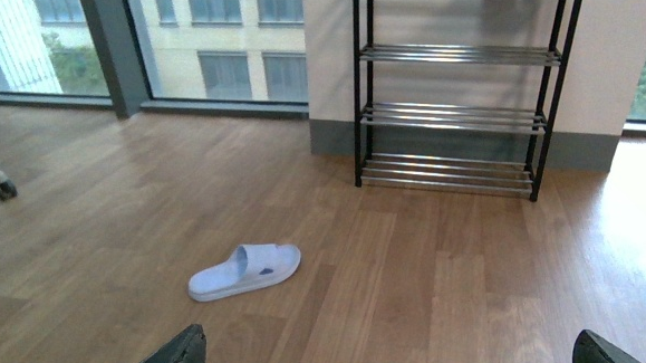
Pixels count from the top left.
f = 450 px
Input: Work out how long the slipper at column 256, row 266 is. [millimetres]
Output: 236 mm
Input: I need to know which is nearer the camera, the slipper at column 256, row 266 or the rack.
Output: the slipper
